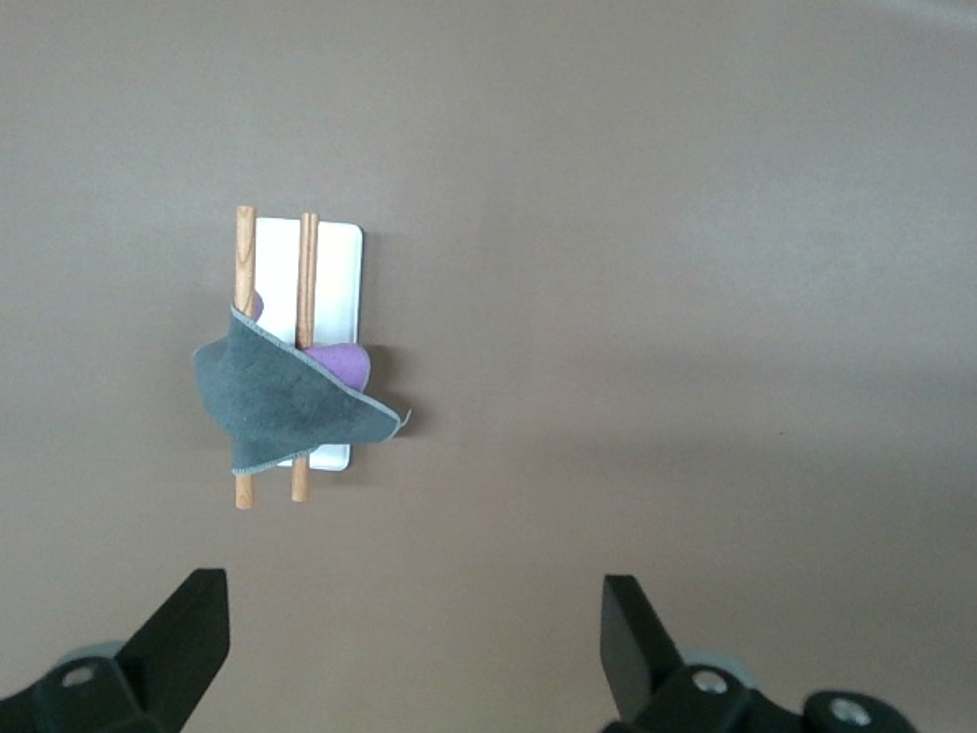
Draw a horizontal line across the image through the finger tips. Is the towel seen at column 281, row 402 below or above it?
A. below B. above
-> B
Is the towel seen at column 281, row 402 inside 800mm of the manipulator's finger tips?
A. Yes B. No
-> A
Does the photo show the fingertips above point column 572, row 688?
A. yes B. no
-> A
